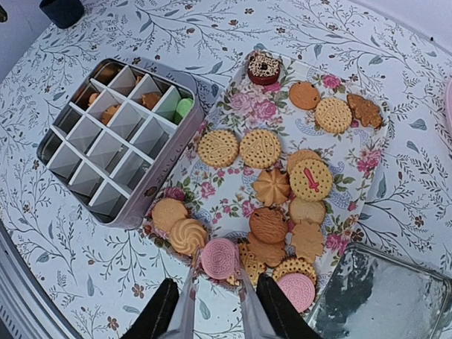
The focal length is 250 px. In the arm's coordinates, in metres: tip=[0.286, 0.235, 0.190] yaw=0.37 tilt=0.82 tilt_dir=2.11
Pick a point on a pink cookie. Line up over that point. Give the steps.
Pink cookie: at (297, 286)
Going straight down, the gripper lands at: (245, 265)
Offset right in the picture ~ 0.052 m
Offset up in the picture ~ -0.026 m
Picture right, in the arm's axes = (cos(yaw), sin(yaw)) = (cos(0.37), sin(0.37)) = (0.932, 0.362)
Picture up, in the arm's axes = (-sin(yaw), cos(yaw)) = (-0.362, 0.932)
Move = offset right * picture right + offset up * picture up = 0.052 * (0.932, 0.362) + (-0.026) * (-0.362, 0.932) = (0.058, -0.005) m
New position = tip + move = (0.286, 0.235) + (0.058, -0.005) = (0.344, 0.230) m
Length of the move = sqrt(0.058**2 + (-0.005)**2) = 0.058 m
Lined up before the move (within 0.02 m)? 0.058 >= 0.02, so no
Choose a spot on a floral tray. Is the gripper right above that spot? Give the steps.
Floral tray: at (217, 195)
Going straight down, the gripper lands at: (245, 265)
Offset right in the picture ~ -0.030 m
Offset up in the picture ~ 0.079 m
Picture right, in the arm's axes = (cos(yaw), sin(yaw)) = (cos(0.37), sin(0.37)) = (0.932, 0.362)
Picture up, in the arm's axes = (-sin(yaw), cos(yaw)) = (-0.362, 0.932)
Move = offset right * picture right + offset up * picture up = -0.030 * (0.932, 0.362) + 0.079 * (-0.362, 0.932) = (-0.057, 0.063) m
New position = tip + move = (0.286, 0.235) + (-0.057, 0.063) = (0.229, 0.298) m
Length of the move = sqrt((-0.057)**2 + 0.063**2) = 0.085 m
Lined up (within 0.02 m)? 0.085 >= 0.02, so no
